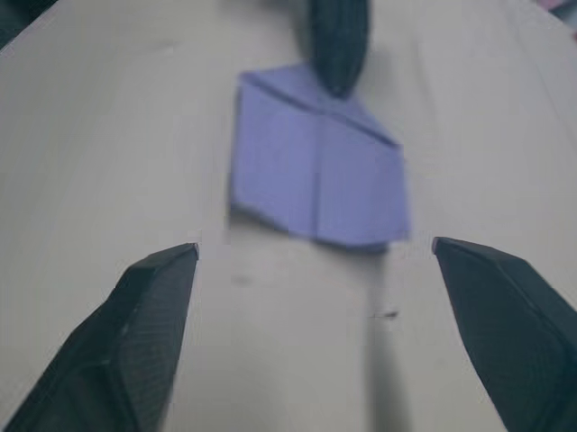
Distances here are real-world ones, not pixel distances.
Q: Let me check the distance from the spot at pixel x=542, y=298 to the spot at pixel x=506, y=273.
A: ~0.8 centimeters
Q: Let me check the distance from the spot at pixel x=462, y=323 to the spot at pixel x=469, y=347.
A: ~0.6 centimeters
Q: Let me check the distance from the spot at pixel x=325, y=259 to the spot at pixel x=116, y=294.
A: ~9.2 centimeters
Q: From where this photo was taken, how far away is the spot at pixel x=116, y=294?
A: Maybe 6.9 centimeters.
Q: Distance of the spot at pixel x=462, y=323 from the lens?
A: Depth: 8.3 centimeters.
